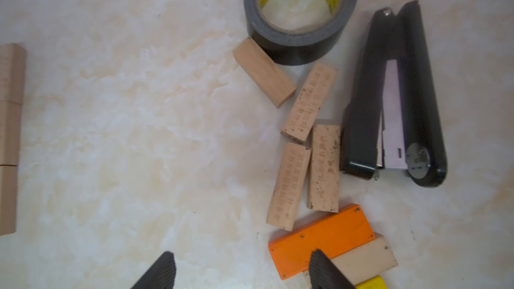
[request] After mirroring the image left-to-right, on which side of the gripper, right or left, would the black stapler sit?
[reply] Left.
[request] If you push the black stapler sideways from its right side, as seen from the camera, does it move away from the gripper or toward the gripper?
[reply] Toward the gripper.
